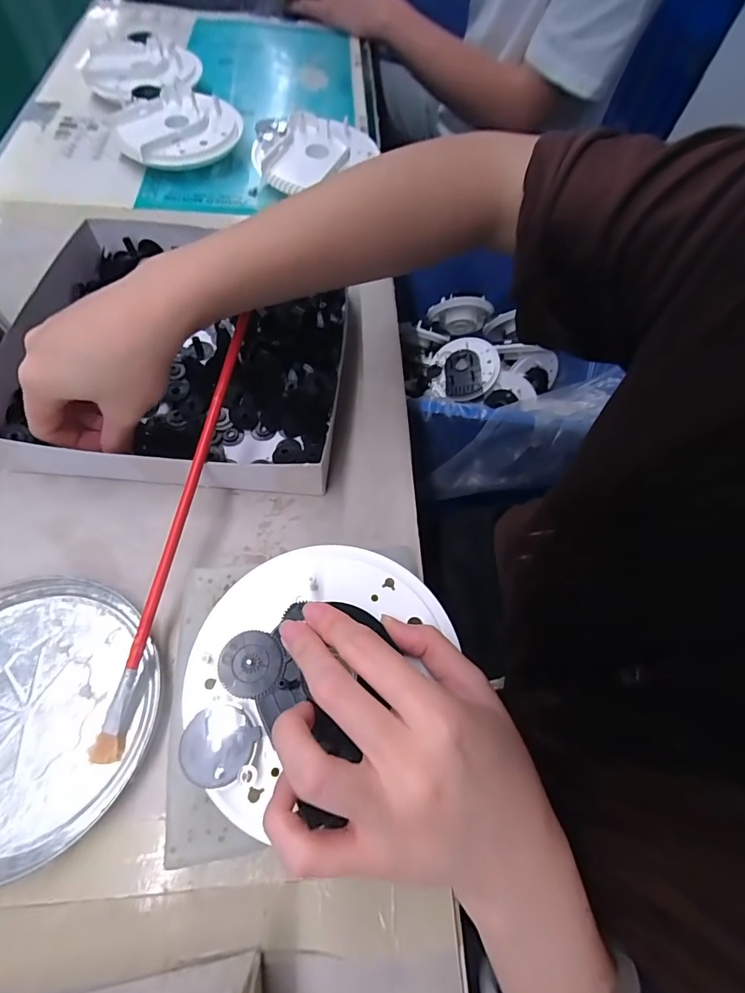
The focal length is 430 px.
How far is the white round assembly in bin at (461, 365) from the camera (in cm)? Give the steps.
Edges: (431, 365), (500, 365)
Actual size ≈ 12.7 cm
Size in pixels = 500 - 431 = 69 px
Depth = focal length × actual size / size in pixels = 430 × 12.7 / 69 = 79.1 cm
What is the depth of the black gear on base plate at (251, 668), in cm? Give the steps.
Edges: (251, 630), (251, 699)
Actual size ≈ 3.0 cm
Size in pixels = 699 - 630 = 69 px
Depth = focal length × actual size / size in pixels = 430 × 3.0 / 69 = 18.7 cm
